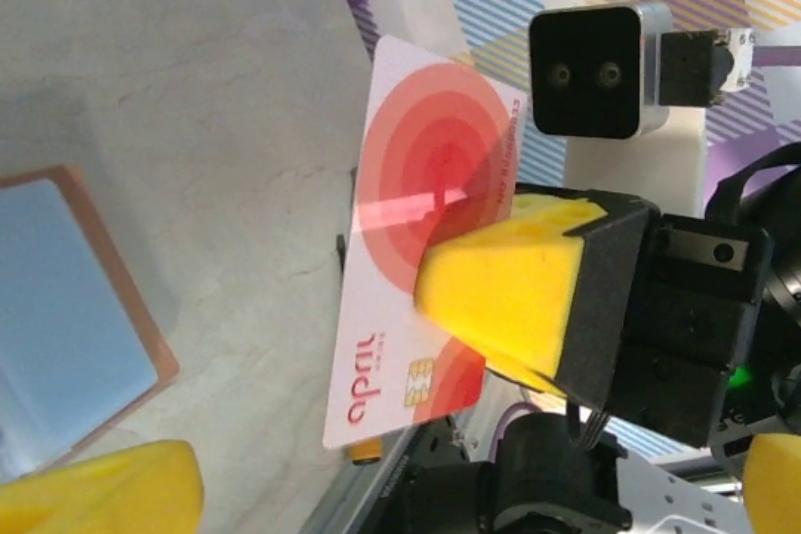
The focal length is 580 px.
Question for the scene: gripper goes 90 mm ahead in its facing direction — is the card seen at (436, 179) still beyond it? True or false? false
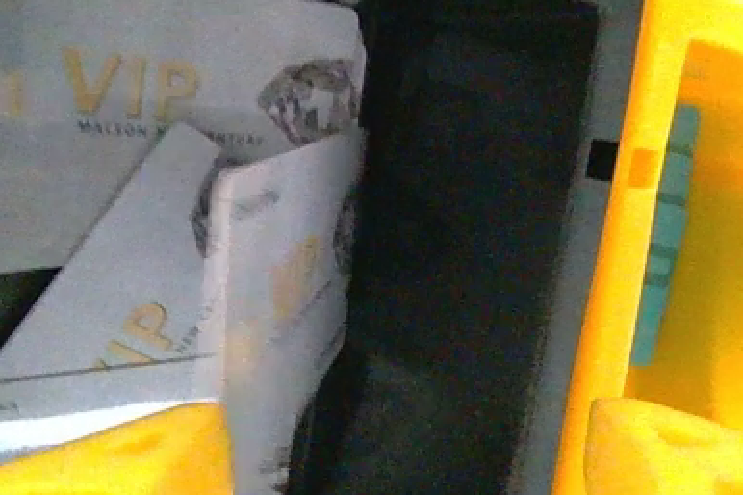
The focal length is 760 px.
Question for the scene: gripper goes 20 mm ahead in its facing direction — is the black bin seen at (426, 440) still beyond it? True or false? true
